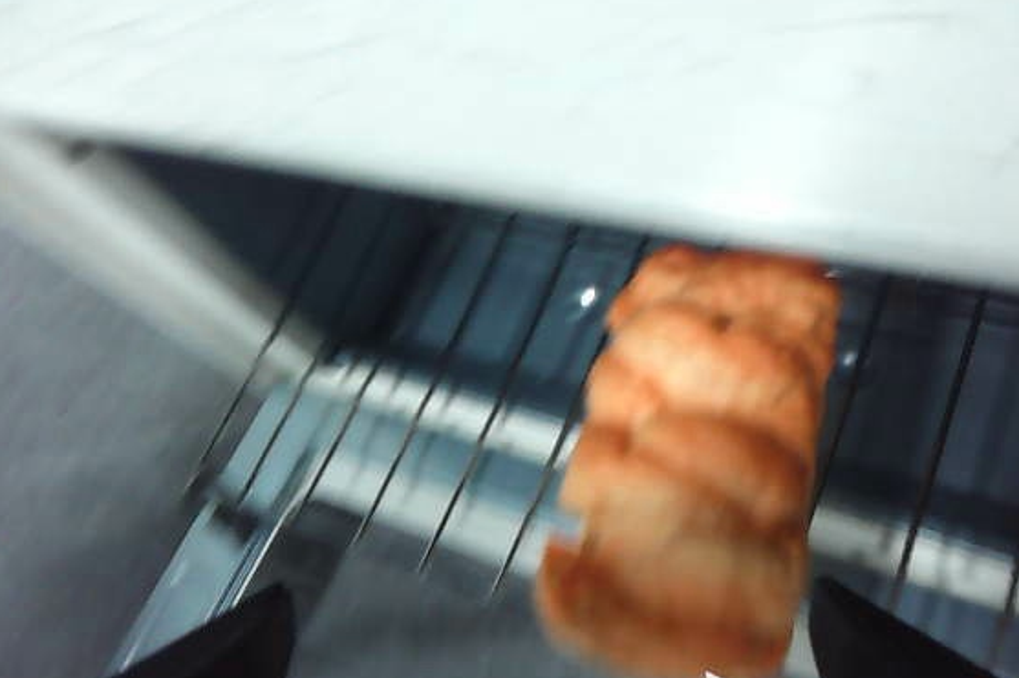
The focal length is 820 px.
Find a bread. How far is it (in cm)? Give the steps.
Pixel: (688, 477)
Endpoints: (581, 434), (806, 490)
Apparent size = √((806 - 581)² + (490 - 434)²) = 232 px
Actual size ≈ 4.8 cm
Depth = focal length × actual size / apparent size = 820 × 4.8 / 232 = 17.0 cm
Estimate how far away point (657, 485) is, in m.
0.17
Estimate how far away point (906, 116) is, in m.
0.09
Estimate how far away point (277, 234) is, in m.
0.28
